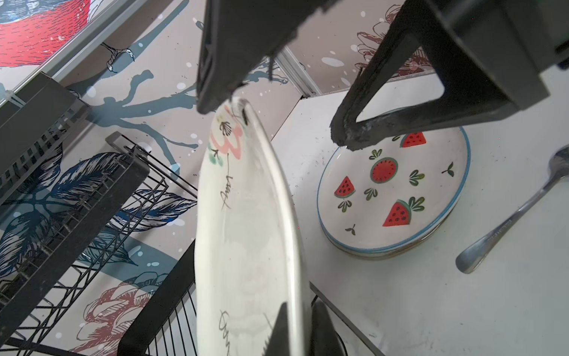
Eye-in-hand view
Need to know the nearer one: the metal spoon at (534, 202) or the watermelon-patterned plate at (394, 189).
metal spoon

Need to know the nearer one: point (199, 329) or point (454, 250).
point (199, 329)

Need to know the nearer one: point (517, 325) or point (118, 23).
point (517, 325)

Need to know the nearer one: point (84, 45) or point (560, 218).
point (560, 218)

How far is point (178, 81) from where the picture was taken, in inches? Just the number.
24.1

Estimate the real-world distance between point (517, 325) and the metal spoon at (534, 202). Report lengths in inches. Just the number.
4.1

